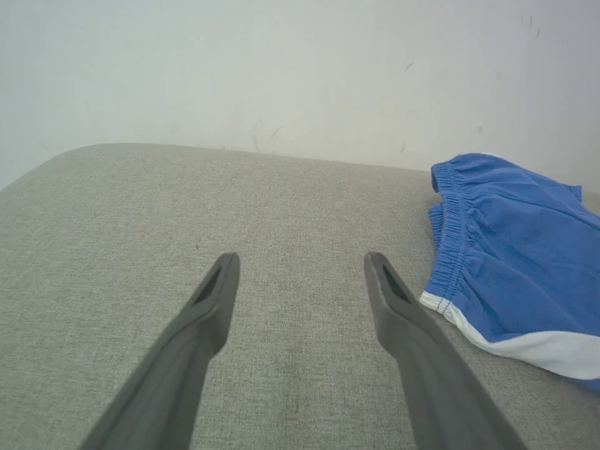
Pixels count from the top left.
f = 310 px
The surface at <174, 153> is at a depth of 0.419 metres.
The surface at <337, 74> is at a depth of 0.483 metres.
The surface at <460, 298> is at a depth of 0.196 metres.
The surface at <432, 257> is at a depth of 0.258 metres.
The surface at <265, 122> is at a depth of 0.537 metres.
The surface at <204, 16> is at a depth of 0.443 metres.
